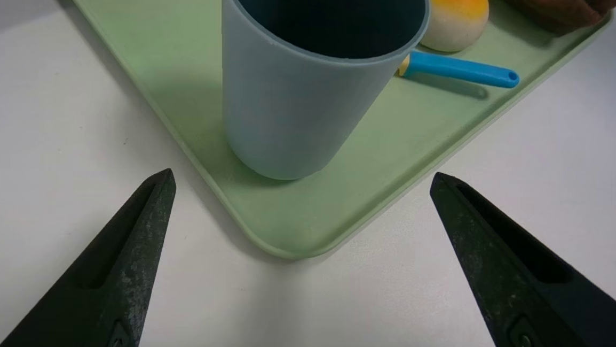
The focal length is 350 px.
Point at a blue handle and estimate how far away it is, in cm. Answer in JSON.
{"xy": [442, 66], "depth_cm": 22.7}
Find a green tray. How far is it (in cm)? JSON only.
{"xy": [298, 215], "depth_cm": 19.3}
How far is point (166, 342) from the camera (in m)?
0.164
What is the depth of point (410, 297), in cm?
18.8
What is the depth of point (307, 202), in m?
0.197
